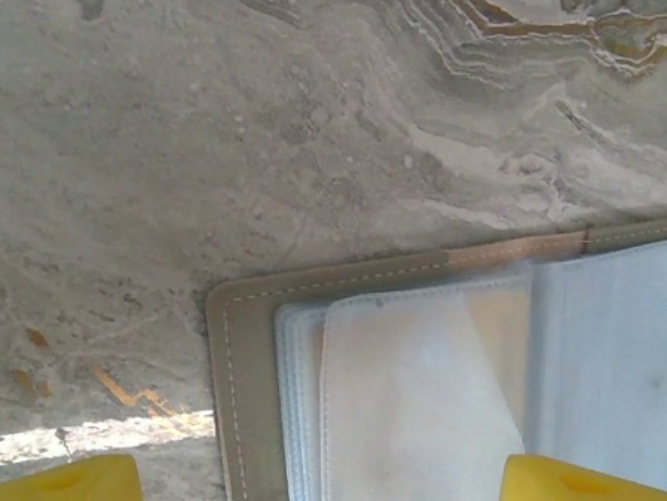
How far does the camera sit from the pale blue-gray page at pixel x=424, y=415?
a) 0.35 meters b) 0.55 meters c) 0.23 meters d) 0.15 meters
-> d) 0.15 meters
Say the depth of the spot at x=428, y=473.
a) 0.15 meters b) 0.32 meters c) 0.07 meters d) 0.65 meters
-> a) 0.15 meters
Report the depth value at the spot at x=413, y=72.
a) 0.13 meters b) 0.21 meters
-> a) 0.13 meters
